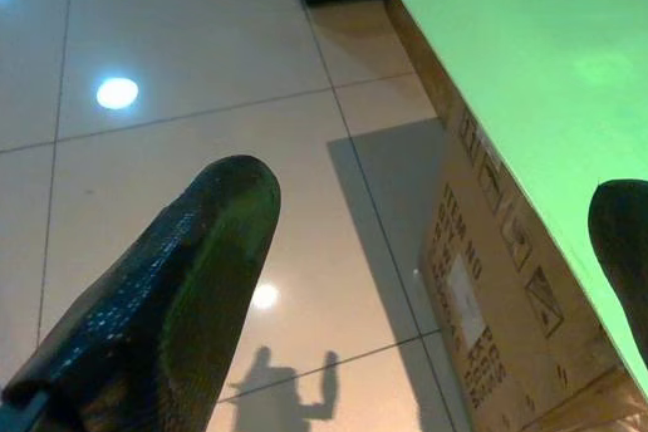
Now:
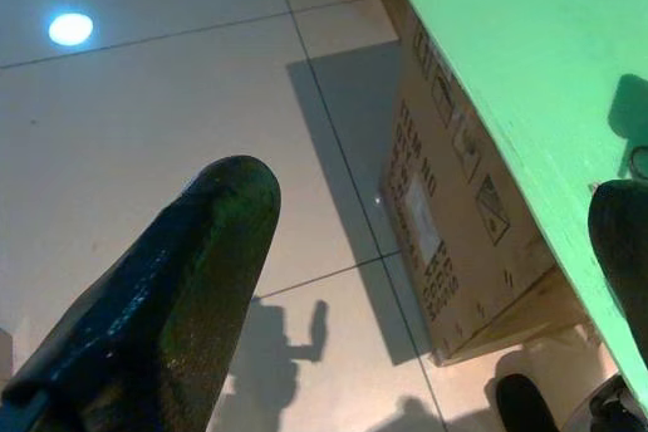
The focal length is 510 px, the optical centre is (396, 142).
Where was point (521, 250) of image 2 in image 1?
[579, 348]
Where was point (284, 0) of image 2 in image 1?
[326, 77]
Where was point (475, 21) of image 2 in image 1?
[532, 127]
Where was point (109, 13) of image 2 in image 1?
[163, 88]
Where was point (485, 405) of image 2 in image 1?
out of view
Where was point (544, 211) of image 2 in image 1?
[611, 321]
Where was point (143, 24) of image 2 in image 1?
[194, 99]
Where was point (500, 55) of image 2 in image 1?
[558, 161]
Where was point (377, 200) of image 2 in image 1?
[416, 276]
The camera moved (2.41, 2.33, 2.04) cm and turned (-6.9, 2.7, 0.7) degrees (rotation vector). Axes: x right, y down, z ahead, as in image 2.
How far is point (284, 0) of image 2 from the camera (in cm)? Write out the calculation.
Match in image 1: (326, 77)
Lens distortion: small
With the camera's turn undone = (326, 77) rotated by (6.9, -2.7, -0.7) degrees = (298, 14)
Parallax in x = 298 - 284 = 14 px
Pixels from centre = 298 - 396 = -98 px
Depth = (focal length * move right - pixels from centre * move ahead) / parallax = (510 * 2.41 - (-98) * 2.04) / 14 = (1229.1 - (-199.92)) / 14 = 1429.02 / 14 = 102.1 cm
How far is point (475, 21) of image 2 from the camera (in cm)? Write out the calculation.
Match in image 1: (532, 127)
Lens distortion: small
With the camera's turn undone = (532, 127) rotated by (6.9, -2.7, -0.7) degrees = (507, 64)
Parallax in y = 64 - 21 = 43 px
Pixels from centre = 64 - 142 = -78 px
Depth = (focal length * move down - pixels from centre * move ahead) / parallax = (510 * 2.33 - (-78) * 2.04) / 43 = (1188.3 - (-159.12)) / 43 = 1347.42 / 43 = 31.3 cm
